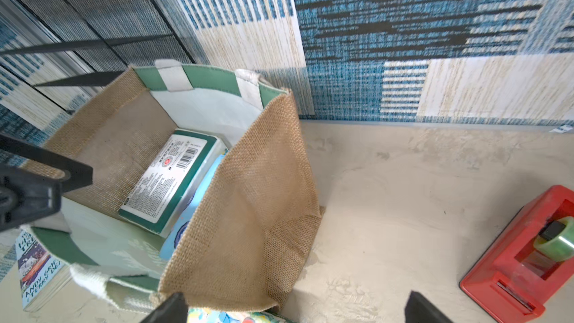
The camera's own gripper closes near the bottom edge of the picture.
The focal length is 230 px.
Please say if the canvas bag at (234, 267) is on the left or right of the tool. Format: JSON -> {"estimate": "left"}
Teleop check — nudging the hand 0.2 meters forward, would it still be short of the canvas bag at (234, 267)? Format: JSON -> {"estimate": false}
